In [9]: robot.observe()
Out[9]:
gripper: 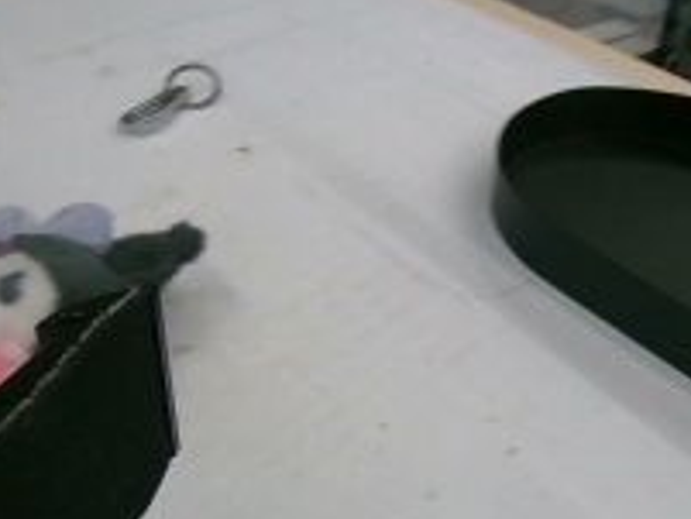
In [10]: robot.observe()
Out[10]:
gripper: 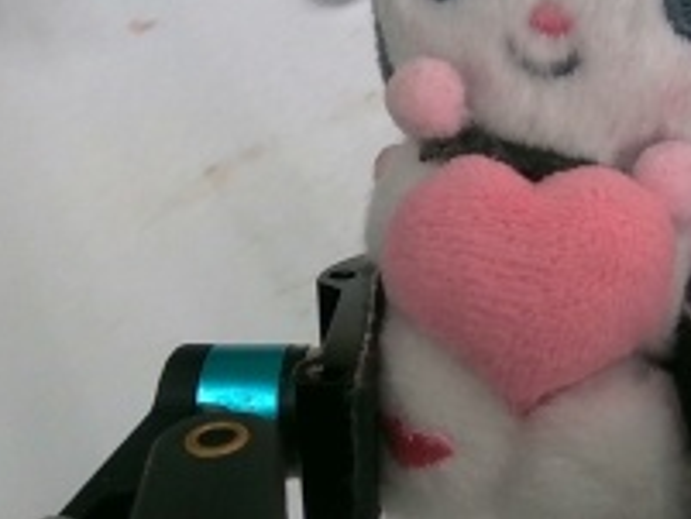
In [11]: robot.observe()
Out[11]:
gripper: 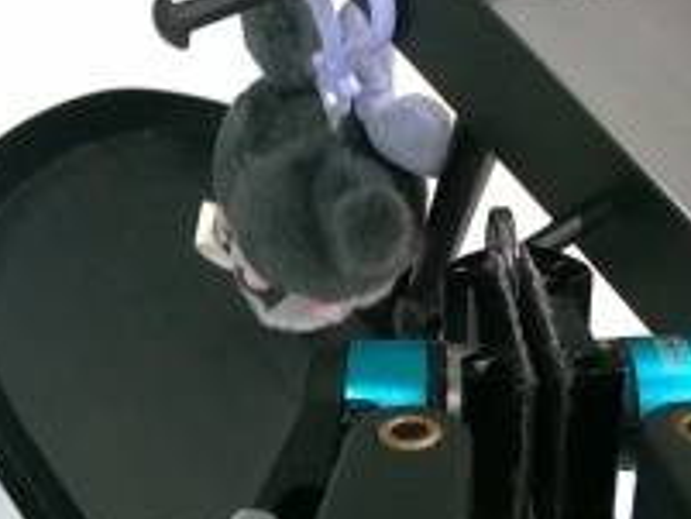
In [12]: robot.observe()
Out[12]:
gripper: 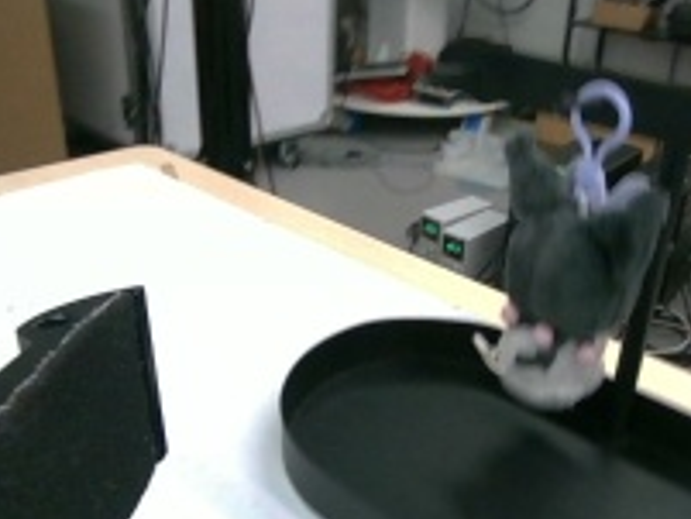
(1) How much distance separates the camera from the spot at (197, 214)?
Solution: 64.4 cm
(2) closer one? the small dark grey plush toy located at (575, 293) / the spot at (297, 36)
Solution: the small dark grey plush toy located at (575, 293)
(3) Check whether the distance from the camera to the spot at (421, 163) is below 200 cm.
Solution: no
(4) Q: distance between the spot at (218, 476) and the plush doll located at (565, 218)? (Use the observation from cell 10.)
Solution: 4.2 cm
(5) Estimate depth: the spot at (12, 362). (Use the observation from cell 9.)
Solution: 21.9 cm
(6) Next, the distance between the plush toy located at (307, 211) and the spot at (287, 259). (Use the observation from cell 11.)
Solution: 1.6 cm
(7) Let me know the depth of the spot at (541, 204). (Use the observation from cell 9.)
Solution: 35.8 cm
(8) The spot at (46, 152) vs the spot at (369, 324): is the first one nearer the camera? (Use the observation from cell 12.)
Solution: no
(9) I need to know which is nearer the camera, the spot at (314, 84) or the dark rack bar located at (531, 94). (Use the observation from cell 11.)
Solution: the dark rack bar located at (531, 94)
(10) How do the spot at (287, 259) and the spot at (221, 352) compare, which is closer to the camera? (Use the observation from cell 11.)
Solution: the spot at (287, 259)
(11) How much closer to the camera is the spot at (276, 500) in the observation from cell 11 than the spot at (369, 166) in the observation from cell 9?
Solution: 31.0 cm
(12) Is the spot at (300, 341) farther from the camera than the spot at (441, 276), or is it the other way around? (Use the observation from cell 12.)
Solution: the spot at (441, 276)
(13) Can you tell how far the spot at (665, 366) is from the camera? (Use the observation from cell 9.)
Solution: 27.3 cm
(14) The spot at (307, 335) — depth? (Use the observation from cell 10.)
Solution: 24.9 cm
